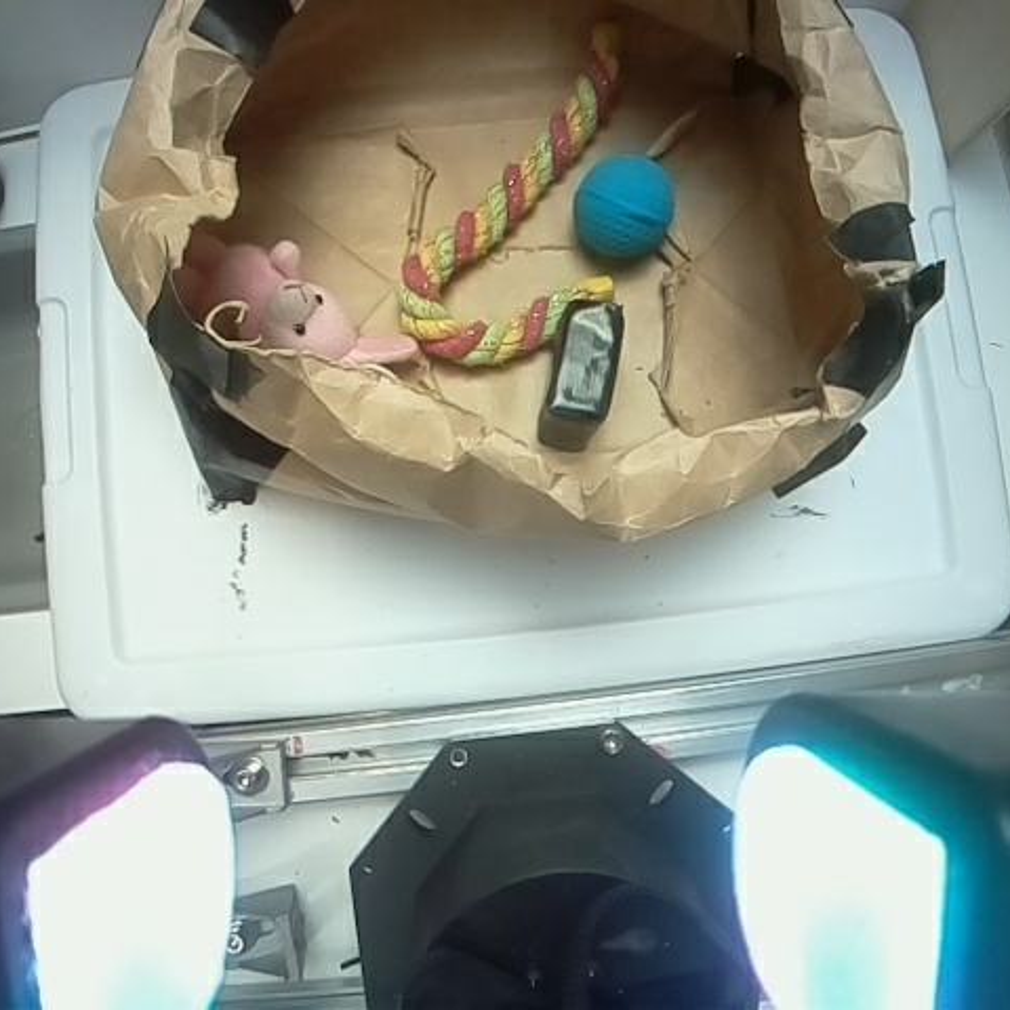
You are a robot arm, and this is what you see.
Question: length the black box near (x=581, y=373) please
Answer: 5.9 cm

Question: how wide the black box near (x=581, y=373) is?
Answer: 2.3 cm

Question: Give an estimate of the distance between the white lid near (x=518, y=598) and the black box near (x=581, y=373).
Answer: 9.3 cm

